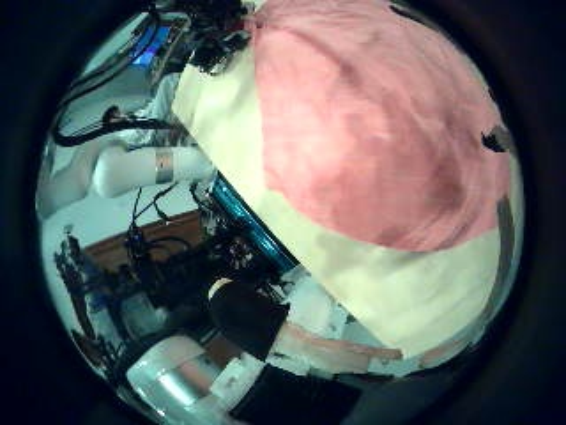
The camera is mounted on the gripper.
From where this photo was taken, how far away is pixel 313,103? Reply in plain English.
Pixel 313,103 sits about 14 cm away.
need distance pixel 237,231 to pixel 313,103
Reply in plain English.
I'd say 30 cm.
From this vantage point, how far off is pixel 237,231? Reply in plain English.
That's 32 cm.
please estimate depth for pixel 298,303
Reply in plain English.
Approximately 19 cm.
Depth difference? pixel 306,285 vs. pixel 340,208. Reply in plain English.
Looks like 6 cm.
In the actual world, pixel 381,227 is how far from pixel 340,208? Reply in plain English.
About 6 cm.
